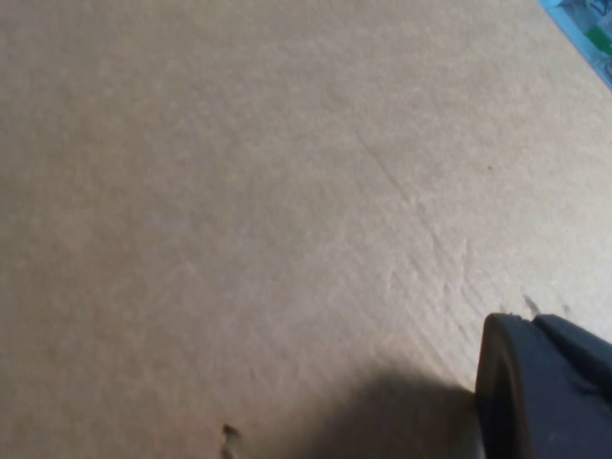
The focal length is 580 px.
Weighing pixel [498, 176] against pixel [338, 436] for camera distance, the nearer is pixel [338, 436].
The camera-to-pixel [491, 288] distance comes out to fifteen centimetres.
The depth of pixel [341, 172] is fourteen centimetres.
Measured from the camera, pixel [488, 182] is seventeen centimetres away.
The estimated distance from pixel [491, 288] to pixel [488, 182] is four centimetres.
